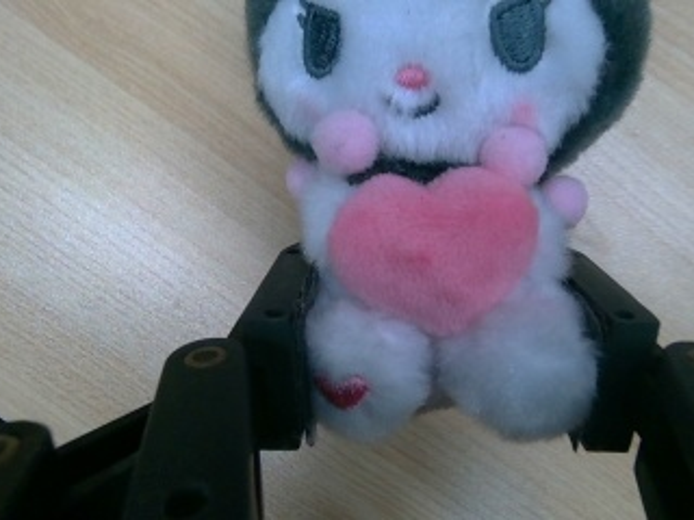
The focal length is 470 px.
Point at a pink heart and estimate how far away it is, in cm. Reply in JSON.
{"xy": [432, 243], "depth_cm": 6.0}
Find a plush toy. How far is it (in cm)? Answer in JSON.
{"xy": [437, 100], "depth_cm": 6.5}
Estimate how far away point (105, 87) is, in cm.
12.8
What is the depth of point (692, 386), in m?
0.06
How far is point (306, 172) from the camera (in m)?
0.08
